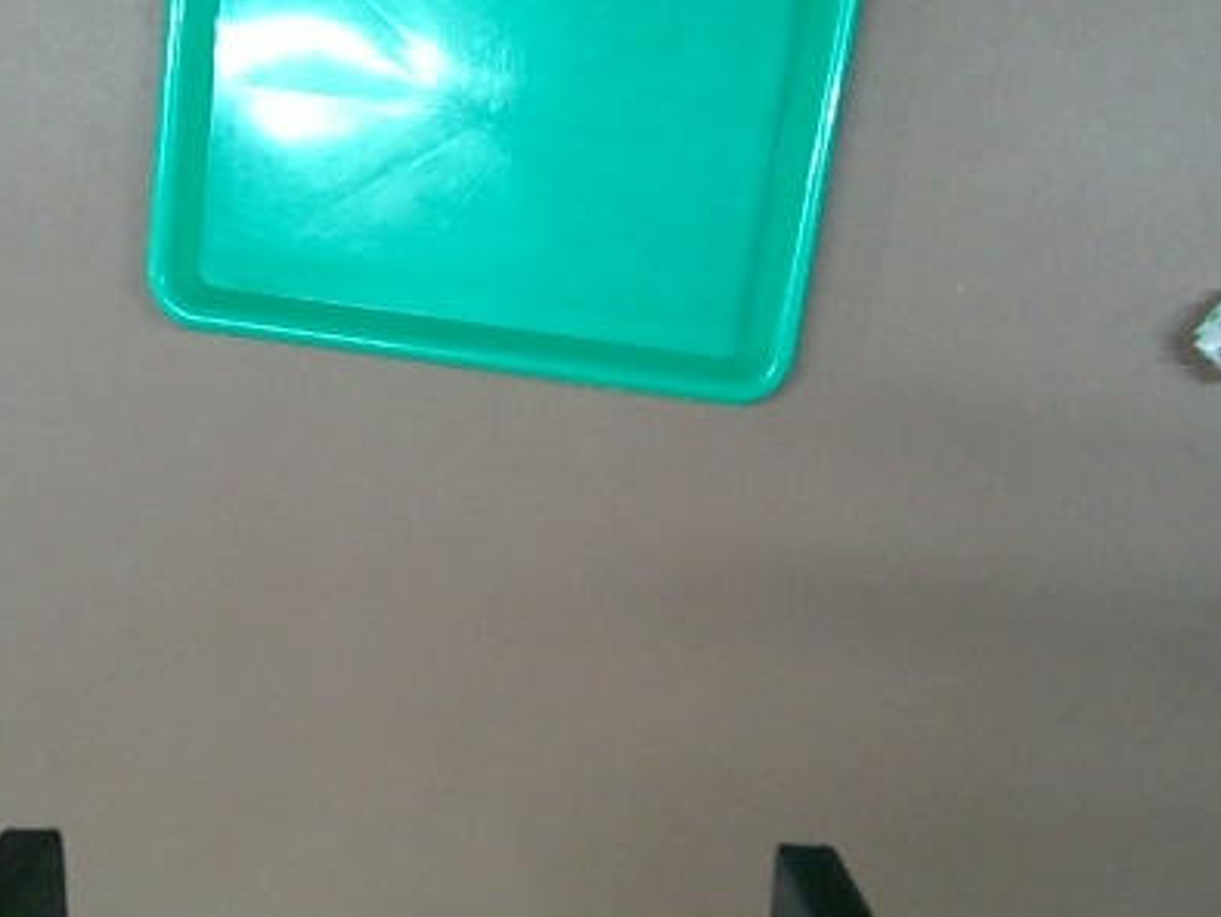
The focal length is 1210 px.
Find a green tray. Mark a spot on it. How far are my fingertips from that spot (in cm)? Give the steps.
Where the fingertips would meet: pixel (421, 913), depth ≈ 16.4 cm
Green tray: pixel (503, 97), depth ≈ 61.9 cm
Ahead = object depth - fingertip depth = 61.9 - 16.4 = 45.5 cm
Right of the fingertips ≈ 1.4 cm
Down from the fingertips ≈ -24.9 cm
Straight-line distance = √(ahead² + right² + down²) = √(45.5² + 1.4² + (-24.9)²) = 51.9 cm
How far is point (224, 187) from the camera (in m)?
0.638
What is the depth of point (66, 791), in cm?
71.9
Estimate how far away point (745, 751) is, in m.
0.691
